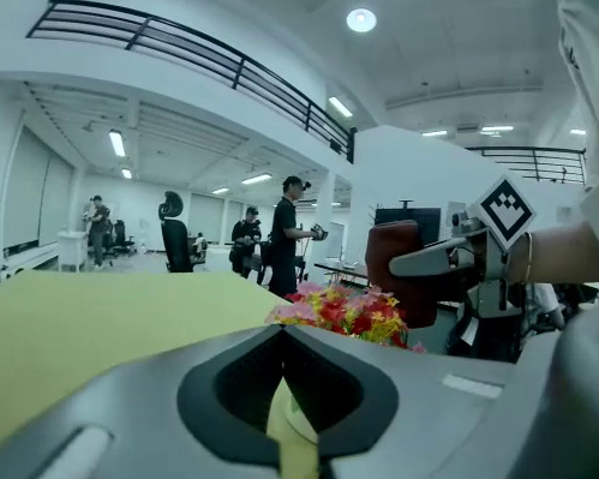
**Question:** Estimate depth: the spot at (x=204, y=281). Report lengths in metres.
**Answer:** 0.727 metres.

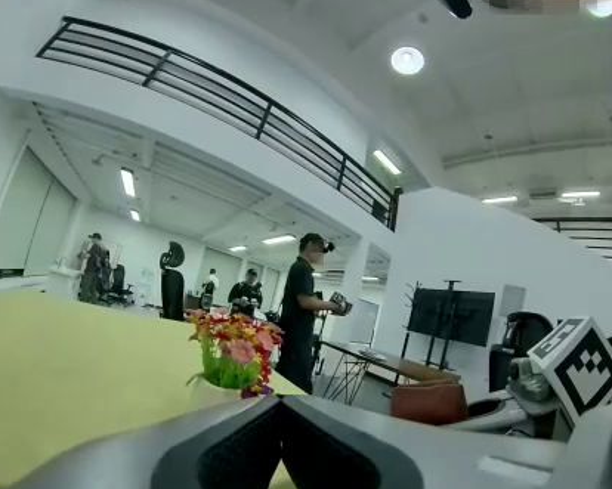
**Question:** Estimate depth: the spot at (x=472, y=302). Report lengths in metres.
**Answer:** 2.612 metres.

